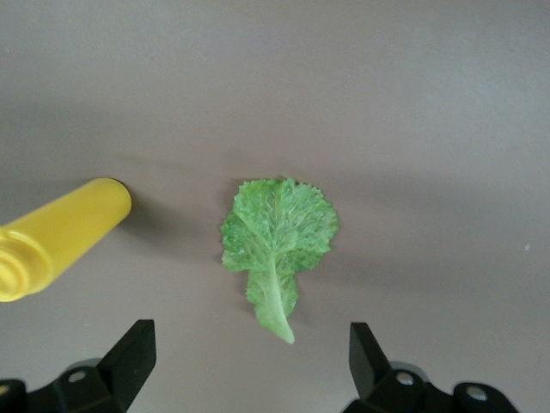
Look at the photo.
Question: Gripper-to-leaf at (x=279, y=227) alignment offset, please.
Answer: You'd go 1.5cm to the right and 2.1cm up.

Question: If I'm looking through this camera, how far away is the leaf at (x=279, y=227)?
Answer: 33.3cm.

Question: To point the jaws dead-on at the yellow squeeze bottle at (x=40, y=244), how much should they move horizontally and vertically in the tool frame?
Answer: Approximately 14.1cm to the left and 3.0cm up.

Question: How far past the fingertips, in the pointing direction, is the yellow squeeze bottle at (x=40, y=244)?
Answer: Around 5.3cm to go.

